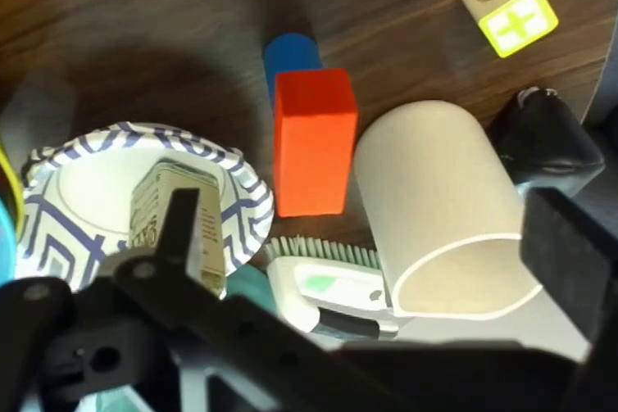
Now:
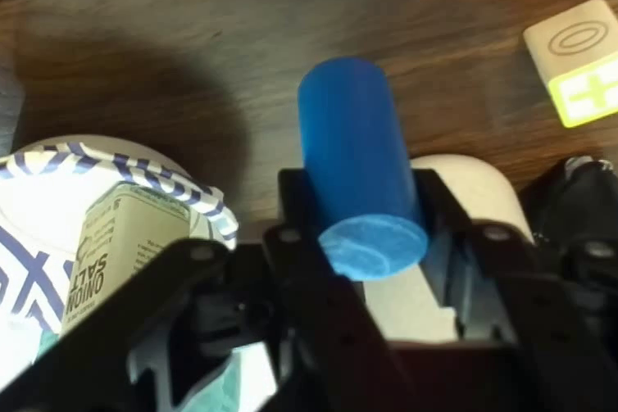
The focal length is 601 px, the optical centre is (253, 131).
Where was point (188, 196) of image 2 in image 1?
[215, 155]
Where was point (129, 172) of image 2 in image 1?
[167, 140]
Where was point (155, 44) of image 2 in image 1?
[174, 41]
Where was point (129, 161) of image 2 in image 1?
[166, 132]
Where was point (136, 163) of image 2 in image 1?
[172, 133]
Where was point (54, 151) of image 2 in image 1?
[108, 131]
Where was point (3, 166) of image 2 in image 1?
[70, 148]
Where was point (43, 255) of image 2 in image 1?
[99, 237]
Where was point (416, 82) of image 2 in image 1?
[382, 43]
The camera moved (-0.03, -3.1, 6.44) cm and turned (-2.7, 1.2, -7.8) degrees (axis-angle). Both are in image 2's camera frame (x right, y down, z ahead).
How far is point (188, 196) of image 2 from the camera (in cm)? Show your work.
Same point in image 1: (215, 155)
Lens distortion: small
Corrected for the turn = (215, 155) rotated by (2.7, -1.2, 7.8) degrees = (201, 121)
Shift in y = 121 - 196 = -75 px
Pixels from centre = 121 - 131 = -10 px
Depth = (focal length · move down - pixels from centre · move ahead) / shift = (601 · (-3.1) - (-10) · 6.44) / (-75) = (-1863.1 - (-64.4)) / (-75) = -1798.7 / (-75) = 24.0 cm
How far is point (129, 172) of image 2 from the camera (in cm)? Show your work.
Same point in image 1: (167, 140)
Lens distortion: small
Corrected for the turn = (167, 140) rotated by (2.7, -1.2, 7.8) degrees = (156, 99)
Shift in y = 99 - 172 = -73 px
Pixels from centre = 99 - 131 = -32 px
Depth = (focal length · move down - pixels from centre · move ahead) / shift = (601 · (-3.1) - (-32) · 6.44) / (-73) = (-1863.1 - (-206.08)) / (-73) = -1657.02 / (-73) = 22.7 cm
